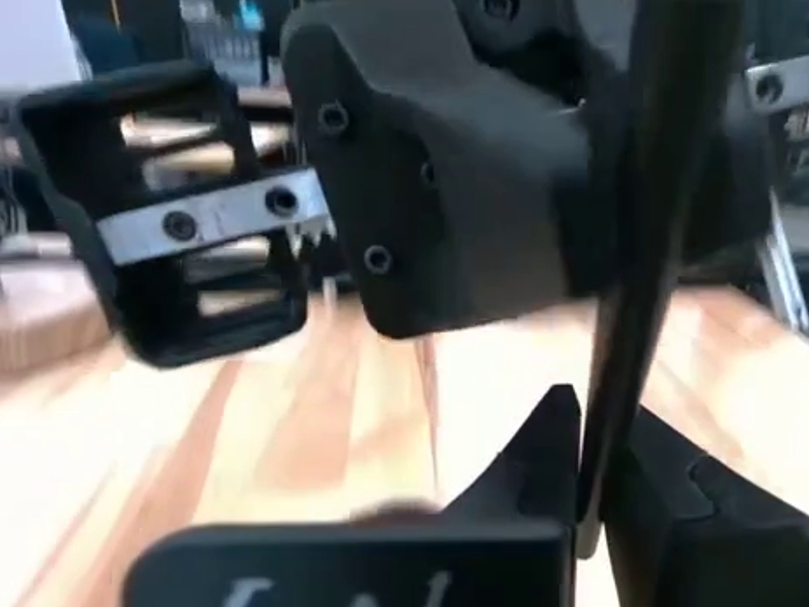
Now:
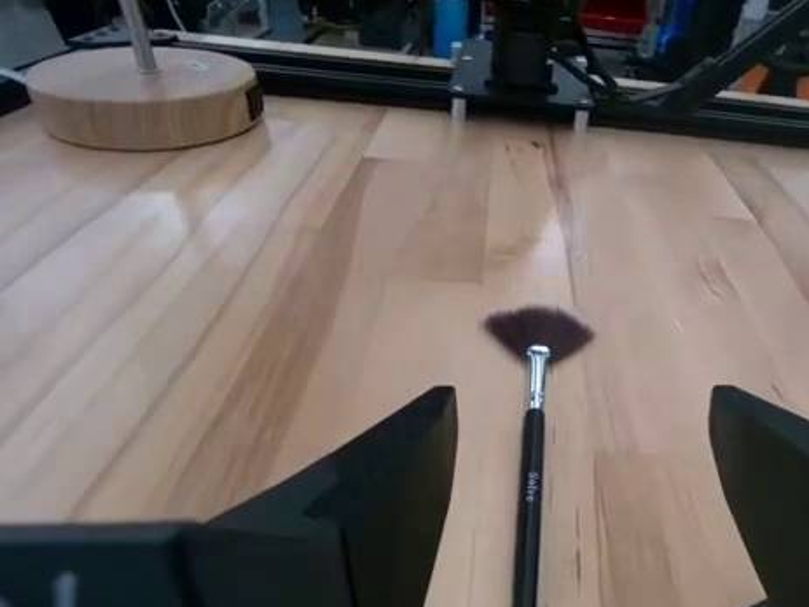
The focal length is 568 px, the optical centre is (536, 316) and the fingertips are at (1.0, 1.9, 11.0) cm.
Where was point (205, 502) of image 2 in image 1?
out of view
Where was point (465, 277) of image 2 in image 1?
[325, 478]
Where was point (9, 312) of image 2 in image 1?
out of view
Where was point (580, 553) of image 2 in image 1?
out of view
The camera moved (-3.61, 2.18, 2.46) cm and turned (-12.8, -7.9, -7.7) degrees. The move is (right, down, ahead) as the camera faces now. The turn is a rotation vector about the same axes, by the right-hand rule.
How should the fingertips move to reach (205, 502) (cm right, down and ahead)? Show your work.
Match in image 1: out of view, so can't triangulate
Depth ≈ 17.5 cm
Right of the camera = (x - centre x) × depth / focal length = (205 - 536) × 17.5 / 568 = -10.2 cm
Down from the camera = (y - centre y) × depth / focal length = (502 - 316) × 17.5 / 568 = 5.7 cm
Offset = (right, down, depth) - fingertips = (-10.2, 5.7, 17.5) - (1.0, 1.9, 11.0) = (-11.2, 3.8, 6.5) cm
Between the fingers? no
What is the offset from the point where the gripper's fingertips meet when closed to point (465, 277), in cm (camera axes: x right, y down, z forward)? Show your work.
Match in image 1: (325, 478)
Lens distortion: small
With the camera's turn undone = (325, 478) rotated by (12.8, 7.9, 7.7) degrees = (405, 321)
Disparity in x = 405 - 465 = -60 px
Pixels from centre = 405 - 536 = -131 px
Depth = (focal length × move right - pixels from centre × move ahead) / disparity = (568 × (-3.61) - (-131) × 2.46) / (-60) = (-2050.48 - (-322.26)) / (-60) = -1728.22 / (-60) = 28.8 cm
Right of the camera = (x - centre x) × depth / focal length = (465 - 536) × 28.8 / 568 = -3.6 cm
Down from the camera = (y - centre y) × depth / focal length = (277 - 316) × 28.8 / 568 = -2.0 cm
Offset = (right, down, depth) - fingertips = (-3.6, -2.0, 28.8) - (1.0, 1.9, 11.0) = (-4.6, -3.9, 17.8) cm
Between the fingers? no
